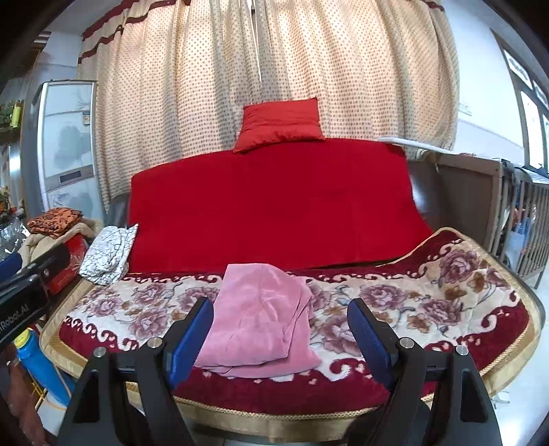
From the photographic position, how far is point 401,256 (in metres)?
0.690

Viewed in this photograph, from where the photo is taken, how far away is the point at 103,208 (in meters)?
1.109

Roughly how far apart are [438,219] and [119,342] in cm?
125.3

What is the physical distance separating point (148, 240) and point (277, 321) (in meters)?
0.795

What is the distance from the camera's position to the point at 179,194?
86.7 cm

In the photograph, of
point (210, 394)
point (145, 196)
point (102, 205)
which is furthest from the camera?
point (102, 205)

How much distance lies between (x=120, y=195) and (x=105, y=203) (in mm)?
212

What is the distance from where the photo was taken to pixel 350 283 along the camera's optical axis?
590 mm

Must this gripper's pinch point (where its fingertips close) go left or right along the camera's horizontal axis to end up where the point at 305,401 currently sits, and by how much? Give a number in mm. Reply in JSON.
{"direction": "right", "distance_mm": 47}

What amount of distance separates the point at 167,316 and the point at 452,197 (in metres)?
1.221

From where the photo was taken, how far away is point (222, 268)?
76.9 cm

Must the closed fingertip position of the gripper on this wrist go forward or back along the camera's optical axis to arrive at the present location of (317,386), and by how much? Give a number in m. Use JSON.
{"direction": "forward", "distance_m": 0.177}

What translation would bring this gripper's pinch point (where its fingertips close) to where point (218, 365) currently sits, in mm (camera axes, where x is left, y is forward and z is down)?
(105, 180, 181)

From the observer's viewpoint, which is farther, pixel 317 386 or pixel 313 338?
pixel 313 338

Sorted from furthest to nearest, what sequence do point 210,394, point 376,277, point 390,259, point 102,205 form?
point 102,205
point 390,259
point 376,277
point 210,394

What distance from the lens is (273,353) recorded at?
11.47 inches

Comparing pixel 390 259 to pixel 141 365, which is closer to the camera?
pixel 141 365

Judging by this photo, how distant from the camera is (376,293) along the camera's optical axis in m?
0.526

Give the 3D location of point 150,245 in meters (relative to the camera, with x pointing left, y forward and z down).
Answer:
(0.581, 0.830, 0.021)

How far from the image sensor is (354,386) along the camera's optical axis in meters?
0.294

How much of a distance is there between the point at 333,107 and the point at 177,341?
120.9 centimetres

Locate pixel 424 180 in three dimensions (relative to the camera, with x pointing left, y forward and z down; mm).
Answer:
(-701, 797, -290)

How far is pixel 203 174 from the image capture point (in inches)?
34.25

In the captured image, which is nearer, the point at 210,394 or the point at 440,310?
the point at 210,394

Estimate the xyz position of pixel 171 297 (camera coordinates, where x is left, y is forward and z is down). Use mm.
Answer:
(325, 569, 174)

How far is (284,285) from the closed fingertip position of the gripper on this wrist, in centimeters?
32.7

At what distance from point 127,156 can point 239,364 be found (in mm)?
1397
